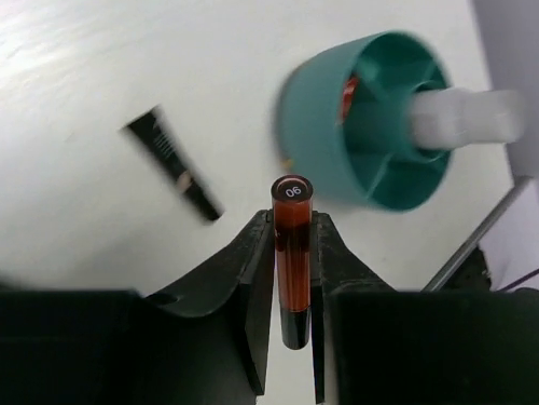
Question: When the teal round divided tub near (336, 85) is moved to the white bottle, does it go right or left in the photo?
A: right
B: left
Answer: A

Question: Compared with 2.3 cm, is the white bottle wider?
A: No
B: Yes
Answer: B

